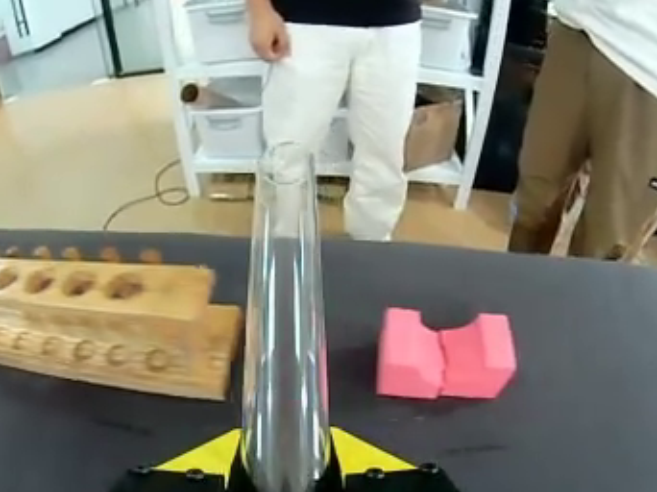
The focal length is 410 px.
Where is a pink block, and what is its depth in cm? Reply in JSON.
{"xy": [410, 348], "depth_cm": 22.8}
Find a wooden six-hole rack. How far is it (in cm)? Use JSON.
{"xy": [141, 308], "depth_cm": 18.7}
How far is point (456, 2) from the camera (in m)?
1.253
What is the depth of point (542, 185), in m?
0.817
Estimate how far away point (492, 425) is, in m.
0.230
